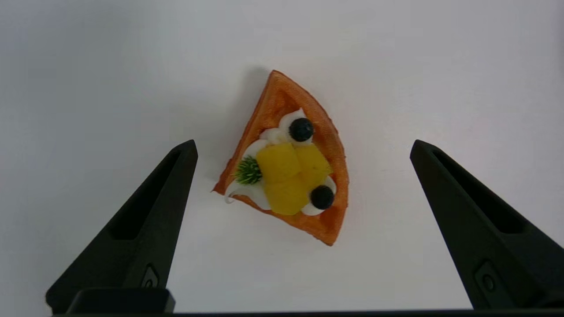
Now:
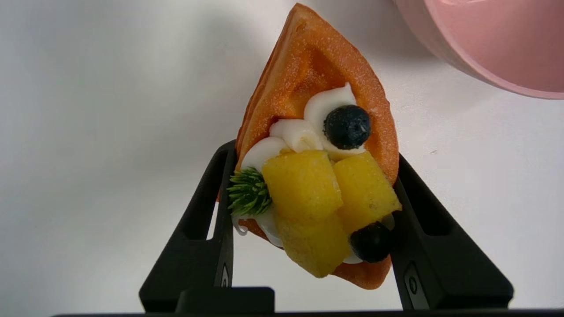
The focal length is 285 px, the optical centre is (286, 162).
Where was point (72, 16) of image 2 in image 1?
[376, 72]
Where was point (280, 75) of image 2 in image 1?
moved
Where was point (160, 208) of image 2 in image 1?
[400, 242]
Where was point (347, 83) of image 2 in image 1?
moved
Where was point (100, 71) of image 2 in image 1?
[385, 118]
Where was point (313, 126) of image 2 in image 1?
moved
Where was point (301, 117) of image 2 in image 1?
moved
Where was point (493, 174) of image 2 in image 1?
out of view
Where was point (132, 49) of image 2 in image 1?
[417, 102]
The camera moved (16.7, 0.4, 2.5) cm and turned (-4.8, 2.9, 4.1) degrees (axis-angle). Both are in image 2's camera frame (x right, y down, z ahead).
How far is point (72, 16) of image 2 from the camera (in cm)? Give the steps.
In image 1: (376, 72)
Lens distortion: small
Without the rotation = (376, 72) rotated by (4.8, -2.9, -4.1) degrees = (355, 41)
Shift in x = 355 - 72 = 283 px
Pixels from centre = 355 - 286 = 69 px
Depth = (focal length * move right - pixels from centre * move ahead) / shift = (285 * 16.7 - 69 * 2.5) / 283 = (4759.5 - 172.5) / 283 = 4587 / 283 = 16.2 cm
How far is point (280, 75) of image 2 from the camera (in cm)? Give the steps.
In image 1: it moved, so can't triangulate
Depth by eye: about 9.7 cm
